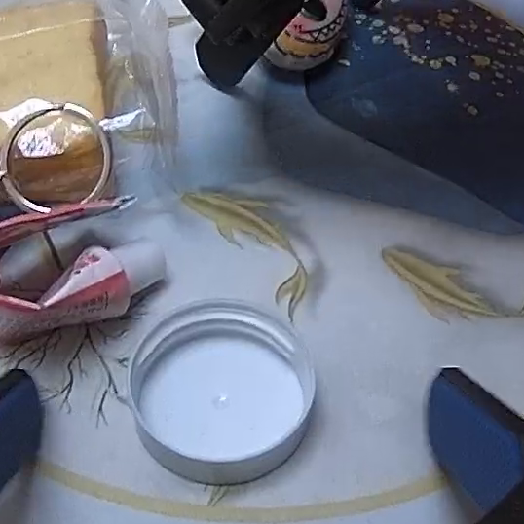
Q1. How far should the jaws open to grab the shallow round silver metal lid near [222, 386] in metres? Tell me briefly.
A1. Approximately 0.042 metres.

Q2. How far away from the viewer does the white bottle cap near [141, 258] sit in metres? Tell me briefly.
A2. The white bottle cap near [141, 258] sits about 0.180 metres away.

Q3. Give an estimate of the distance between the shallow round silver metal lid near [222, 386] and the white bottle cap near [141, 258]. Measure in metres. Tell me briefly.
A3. About 0.037 metres, straight-line.

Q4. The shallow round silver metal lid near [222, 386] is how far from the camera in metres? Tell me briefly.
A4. It's roughly 0.167 metres from the lens.

